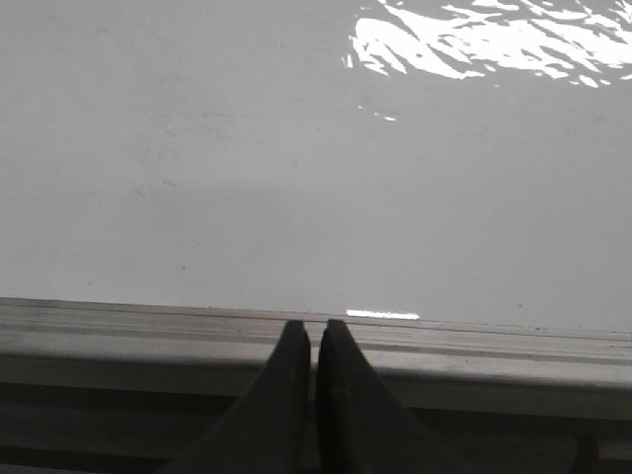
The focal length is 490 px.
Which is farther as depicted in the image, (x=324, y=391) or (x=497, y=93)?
(x=497, y=93)

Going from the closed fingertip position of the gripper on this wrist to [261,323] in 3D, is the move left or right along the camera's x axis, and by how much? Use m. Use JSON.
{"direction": "left", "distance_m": 0.020}

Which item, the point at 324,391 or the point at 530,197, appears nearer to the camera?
the point at 324,391

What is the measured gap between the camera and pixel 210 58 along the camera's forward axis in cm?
19.5

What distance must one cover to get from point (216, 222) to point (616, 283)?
150mm

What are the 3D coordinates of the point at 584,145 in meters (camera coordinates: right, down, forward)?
(0.101, -0.027, 0.186)

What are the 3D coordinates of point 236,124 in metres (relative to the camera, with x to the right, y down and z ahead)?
(-0.032, -0.036, 0.192)

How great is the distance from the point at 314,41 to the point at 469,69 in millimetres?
62

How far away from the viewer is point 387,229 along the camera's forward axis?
0.607 ft

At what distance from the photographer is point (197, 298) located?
0.606 ft

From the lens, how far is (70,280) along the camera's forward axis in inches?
7.34

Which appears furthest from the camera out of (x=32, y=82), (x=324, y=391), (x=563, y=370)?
(x=32, y=82)

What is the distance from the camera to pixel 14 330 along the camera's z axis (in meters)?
0.182

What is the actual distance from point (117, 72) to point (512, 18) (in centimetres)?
15.7

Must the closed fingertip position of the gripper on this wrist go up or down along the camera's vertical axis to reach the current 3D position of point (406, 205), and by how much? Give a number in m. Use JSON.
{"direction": "up", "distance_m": 0.037}

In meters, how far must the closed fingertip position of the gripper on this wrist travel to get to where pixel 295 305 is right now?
0.067

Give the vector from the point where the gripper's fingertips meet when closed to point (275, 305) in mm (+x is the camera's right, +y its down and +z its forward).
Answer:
(-15, 0, 67)

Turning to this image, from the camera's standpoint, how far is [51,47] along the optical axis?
19.7 centimetres

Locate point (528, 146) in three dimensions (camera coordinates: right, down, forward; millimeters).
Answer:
(81, -27, 187)

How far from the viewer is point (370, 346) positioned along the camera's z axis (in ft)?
0.587

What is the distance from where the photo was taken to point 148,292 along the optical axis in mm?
185

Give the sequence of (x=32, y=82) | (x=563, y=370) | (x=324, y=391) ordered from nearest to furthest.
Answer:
(x=324, y=391) < (x=563, y=370) < (x=32, y=82)

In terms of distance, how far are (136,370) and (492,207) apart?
145 mm

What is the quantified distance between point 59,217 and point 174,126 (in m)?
0.056

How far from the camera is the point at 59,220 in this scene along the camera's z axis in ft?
0.620

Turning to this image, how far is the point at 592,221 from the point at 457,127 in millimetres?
61

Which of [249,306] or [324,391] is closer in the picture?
[324,391]
